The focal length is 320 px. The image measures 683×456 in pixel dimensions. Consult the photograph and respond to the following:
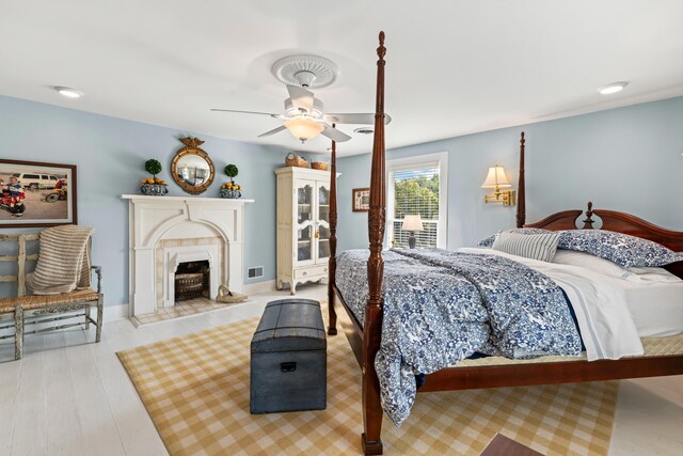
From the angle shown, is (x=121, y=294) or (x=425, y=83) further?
(x=121, y=294)

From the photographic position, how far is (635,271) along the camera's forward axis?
88.7 inches

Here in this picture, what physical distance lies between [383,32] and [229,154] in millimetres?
3471

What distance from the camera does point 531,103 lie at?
10.1ft

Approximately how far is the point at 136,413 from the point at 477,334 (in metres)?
2.20

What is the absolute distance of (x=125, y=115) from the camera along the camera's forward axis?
3.59 m

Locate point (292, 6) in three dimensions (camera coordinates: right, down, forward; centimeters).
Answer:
(-26, -117, 167)

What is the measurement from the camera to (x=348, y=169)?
5.91 meters

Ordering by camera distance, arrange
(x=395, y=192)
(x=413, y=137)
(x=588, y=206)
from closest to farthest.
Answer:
(x=588, y=206), (x=413, y=137), (x=395, y=192)

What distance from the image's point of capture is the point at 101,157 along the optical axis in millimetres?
3598

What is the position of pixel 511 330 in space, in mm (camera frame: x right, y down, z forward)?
(935, 563, 1734)

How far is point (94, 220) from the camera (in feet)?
11.7

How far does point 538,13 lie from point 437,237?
3.27m

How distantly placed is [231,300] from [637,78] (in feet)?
15.9

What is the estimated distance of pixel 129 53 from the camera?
218 cm

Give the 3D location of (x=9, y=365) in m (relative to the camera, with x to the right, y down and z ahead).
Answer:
(-2.77, 1.15, 2.63)

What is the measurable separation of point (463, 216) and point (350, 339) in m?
2.63

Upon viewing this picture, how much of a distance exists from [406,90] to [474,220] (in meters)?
2.18

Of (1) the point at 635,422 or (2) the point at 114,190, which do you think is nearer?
(1) the point at 635,422

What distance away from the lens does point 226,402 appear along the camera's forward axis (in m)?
2.21

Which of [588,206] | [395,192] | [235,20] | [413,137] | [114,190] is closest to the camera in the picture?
[235,20]

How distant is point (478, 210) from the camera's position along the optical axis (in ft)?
13.7

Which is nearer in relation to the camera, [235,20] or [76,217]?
[235,20]
